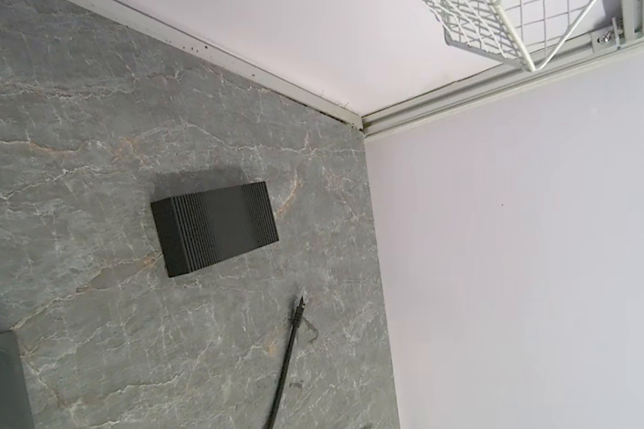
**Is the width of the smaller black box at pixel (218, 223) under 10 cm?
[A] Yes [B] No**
A

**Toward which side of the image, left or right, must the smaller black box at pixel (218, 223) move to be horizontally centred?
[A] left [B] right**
B

